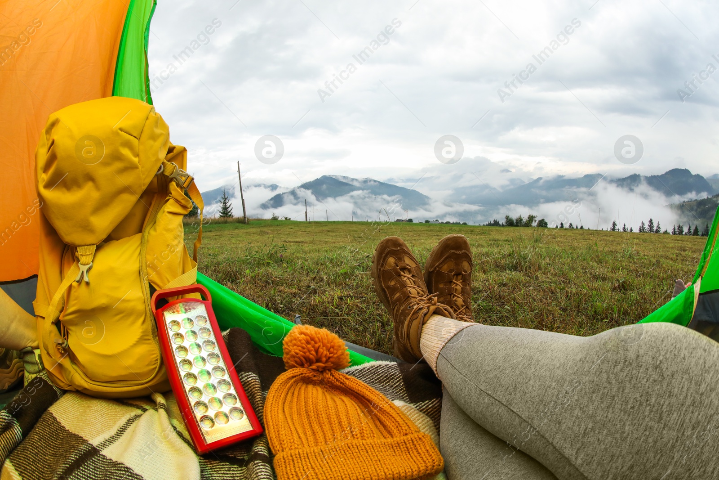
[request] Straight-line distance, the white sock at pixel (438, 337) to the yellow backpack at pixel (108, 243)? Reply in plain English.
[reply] In the real scene, the white sock at pixel (438, 337) and the yellow backpack at pixel (108, 243) are separated by 556 millimetres, point to point.
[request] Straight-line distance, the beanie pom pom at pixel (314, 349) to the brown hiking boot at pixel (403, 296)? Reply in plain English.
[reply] In the real scene, the beanie pom pom at pixel (314, 349) and the brown hiking boot at pixel (403, 296) are separated by 253 millimetres, point to point.
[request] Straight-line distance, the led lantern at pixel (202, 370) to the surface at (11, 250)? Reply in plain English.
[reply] In the real scene, the led lantern at pixel (202, 370) and the surface at (11, 250) are separated by 463 millimetres, point to point.
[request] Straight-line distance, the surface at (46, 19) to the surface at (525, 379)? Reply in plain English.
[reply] In the real scene, the surface at (46, 19) and the surface at (525, 379) are separated by 1069 millimetres, point to point.
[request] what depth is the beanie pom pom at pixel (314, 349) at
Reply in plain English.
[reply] From the lens, the beanie pom pom at pixel (314, 349) is about 783 millimetres away.
